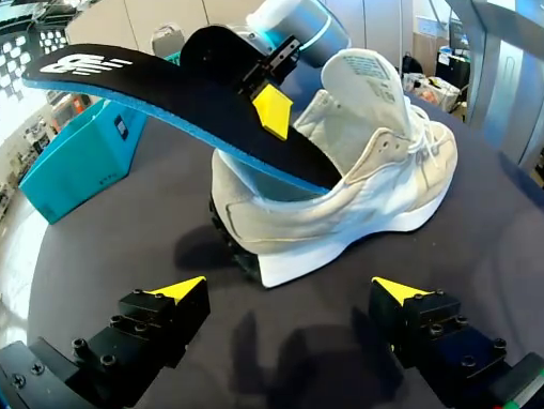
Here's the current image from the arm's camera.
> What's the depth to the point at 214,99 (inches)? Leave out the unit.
4.9
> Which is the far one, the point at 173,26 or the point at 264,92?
point at 173,26
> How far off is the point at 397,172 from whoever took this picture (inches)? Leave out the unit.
6.3
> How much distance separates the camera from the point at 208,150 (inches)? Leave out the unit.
14.9
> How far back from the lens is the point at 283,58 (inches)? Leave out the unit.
7.3
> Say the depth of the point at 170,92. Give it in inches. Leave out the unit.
3.9
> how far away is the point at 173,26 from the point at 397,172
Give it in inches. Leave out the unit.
78.1
